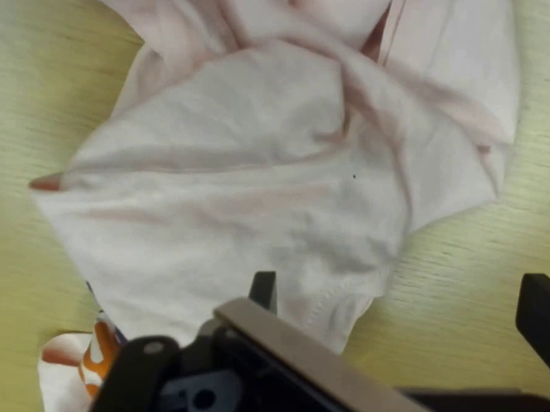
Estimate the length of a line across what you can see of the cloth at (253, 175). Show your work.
Actual size ~ 21.5 cm
Opposite edges: (51, 175), (504, 175)
Size in pixels = 504 - 51 = 453 px
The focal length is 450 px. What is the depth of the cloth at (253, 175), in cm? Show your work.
Distance from the camera = focal length * actual size / size in pixels = 450 * 21.5 / 453 = 21.4 cm
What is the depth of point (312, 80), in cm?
18.6
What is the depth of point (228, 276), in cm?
20.4
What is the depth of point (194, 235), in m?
0.20
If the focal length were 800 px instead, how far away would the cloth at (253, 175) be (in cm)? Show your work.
Distance from the camera = focal length * actual size / size in pixels = 800 * 21.5 / 453 = 38.0 cm
